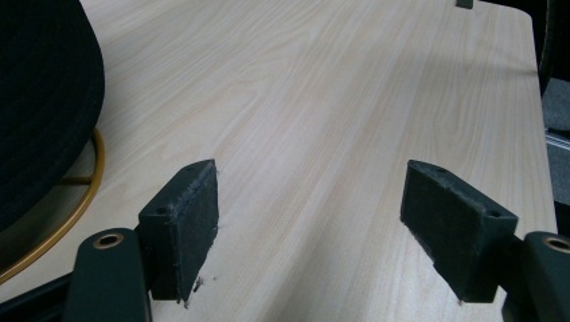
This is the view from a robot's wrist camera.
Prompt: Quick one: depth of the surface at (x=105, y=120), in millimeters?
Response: I'd say 225 millimeters.

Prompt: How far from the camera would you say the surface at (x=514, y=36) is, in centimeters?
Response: Close to 34.2 centimeters.

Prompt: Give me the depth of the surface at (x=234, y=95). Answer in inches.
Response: Its depth is about 9.9 inches.

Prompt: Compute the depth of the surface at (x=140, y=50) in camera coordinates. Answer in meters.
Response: Around 0.290 meters.

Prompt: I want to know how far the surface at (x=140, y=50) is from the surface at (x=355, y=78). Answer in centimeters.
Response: roughly 21.4 centimeters

